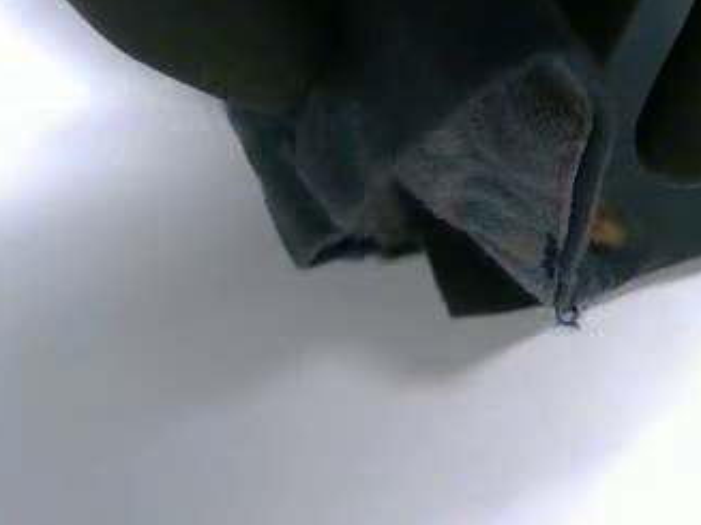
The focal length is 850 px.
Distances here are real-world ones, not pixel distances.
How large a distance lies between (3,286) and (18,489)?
0.133 ft

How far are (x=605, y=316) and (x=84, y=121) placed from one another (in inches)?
5.85

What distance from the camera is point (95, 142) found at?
196 millimetres

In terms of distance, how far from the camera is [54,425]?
180 millimetres

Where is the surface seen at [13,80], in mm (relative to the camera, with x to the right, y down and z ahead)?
(-76, -41, 194)

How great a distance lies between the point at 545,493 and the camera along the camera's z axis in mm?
219

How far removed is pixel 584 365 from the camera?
9.18 inches

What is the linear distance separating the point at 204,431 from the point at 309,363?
0.03m

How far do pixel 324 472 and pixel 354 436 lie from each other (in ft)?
0.04

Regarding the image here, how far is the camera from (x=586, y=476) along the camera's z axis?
0.22 m

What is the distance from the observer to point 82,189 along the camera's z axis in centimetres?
19.5

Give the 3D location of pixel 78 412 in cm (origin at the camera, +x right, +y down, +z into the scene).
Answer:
(-5.5, 3.0, 18.2)

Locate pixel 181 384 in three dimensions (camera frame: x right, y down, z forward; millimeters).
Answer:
(-37, 26, 193)

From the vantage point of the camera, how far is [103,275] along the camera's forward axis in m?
0.19

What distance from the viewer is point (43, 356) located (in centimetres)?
18.2

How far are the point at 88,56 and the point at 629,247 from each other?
0.16 metres

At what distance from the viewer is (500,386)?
0.728 feet

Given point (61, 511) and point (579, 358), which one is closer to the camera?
point (61, 511)

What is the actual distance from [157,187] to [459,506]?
10.4 cm

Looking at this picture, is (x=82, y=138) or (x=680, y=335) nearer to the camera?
(x=82, y=138)
